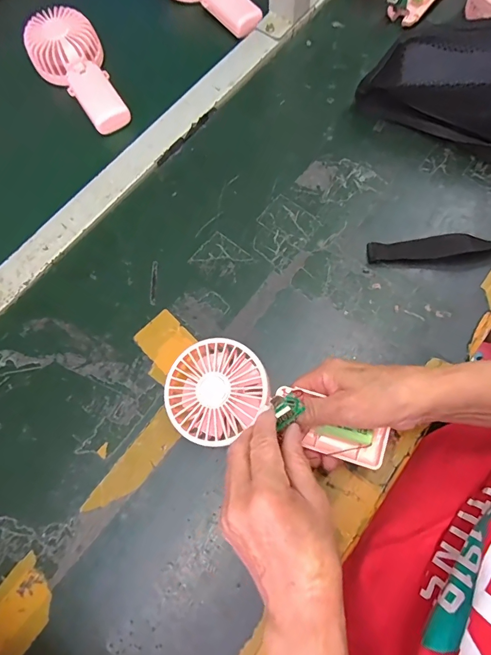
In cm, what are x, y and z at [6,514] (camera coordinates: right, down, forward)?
(-20.8, 16.4, 33.8)

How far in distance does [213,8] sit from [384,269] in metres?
0.43

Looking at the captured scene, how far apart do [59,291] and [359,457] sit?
33.4 cm

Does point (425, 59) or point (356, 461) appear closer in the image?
point (356, 461)

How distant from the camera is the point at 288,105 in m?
0.48

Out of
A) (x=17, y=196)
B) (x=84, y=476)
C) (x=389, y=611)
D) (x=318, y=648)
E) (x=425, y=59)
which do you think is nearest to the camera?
(x=318, y=648)

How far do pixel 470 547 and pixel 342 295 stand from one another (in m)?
0.23

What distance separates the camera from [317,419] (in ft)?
0.99

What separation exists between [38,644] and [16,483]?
0.12 meters

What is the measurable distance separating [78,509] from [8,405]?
0.397ft

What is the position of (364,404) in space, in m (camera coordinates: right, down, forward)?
(0.088, 0.057, 0.283)

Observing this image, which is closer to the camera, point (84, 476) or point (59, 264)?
point (84, 476)

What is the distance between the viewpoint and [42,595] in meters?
0.32

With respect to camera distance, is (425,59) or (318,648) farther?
(425,59)

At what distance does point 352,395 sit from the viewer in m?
0.29

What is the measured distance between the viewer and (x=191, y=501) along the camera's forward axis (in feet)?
1.10

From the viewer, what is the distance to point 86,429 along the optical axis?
1.184 feet

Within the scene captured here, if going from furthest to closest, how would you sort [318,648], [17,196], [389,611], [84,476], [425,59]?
[17,196]
[425,59]
[84,476]
[389,611]
[318,648]

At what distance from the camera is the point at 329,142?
45.9 centimetres

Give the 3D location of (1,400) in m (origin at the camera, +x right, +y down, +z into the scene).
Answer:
(-0.232, 0.071, 0.373)

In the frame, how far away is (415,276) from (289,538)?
0.28 meters

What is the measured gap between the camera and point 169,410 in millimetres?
326

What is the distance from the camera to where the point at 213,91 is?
18.94 inches
